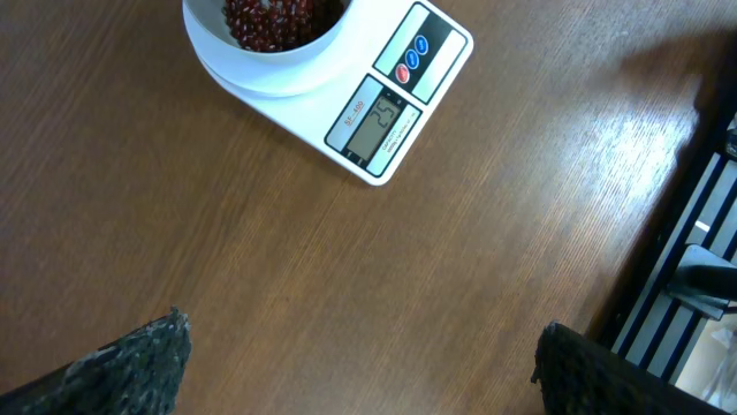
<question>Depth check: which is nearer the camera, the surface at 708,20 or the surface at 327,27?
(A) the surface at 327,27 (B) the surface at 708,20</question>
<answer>(A)</answer>
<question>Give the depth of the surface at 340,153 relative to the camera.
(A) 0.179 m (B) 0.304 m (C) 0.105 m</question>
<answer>(B)</answer>
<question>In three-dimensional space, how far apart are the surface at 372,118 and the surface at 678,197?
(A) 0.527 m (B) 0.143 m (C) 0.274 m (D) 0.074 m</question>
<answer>(C)</answer>
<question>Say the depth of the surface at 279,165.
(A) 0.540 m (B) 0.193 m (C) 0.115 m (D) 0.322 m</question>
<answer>(D)</answer>
